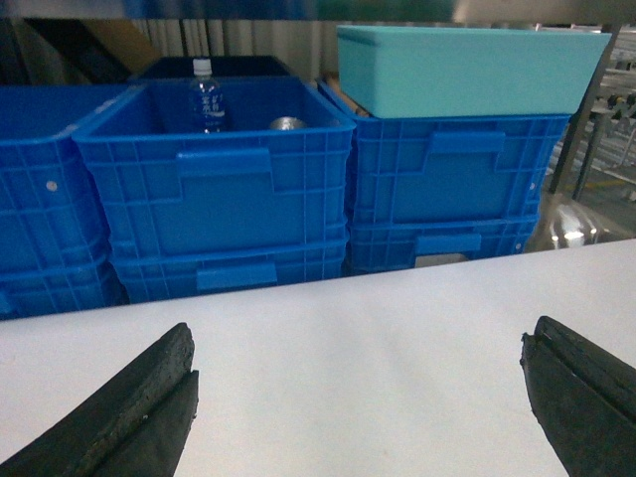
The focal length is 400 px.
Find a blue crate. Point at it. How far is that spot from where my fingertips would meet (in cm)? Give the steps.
Where the fingertips would meet: at (361, 338), depth ≈ 10.0 cm
Blue crate: at (184, 193), depth ≈ 47.1 cm
Forward = object depth − fingertip depth = 47.1 − 10.0 = 37.1 cm
Right of the fingertips ≈ -17.6 cm
Down from the fingertips ≈ -8.6 cm
Total distance = √(forward² + right² + down²) = √(37.1² + (-17.6)² + (-8.6)²) = 42.0 cm
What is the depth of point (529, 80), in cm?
51.7
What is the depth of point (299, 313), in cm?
49.7
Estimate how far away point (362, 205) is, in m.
0.575
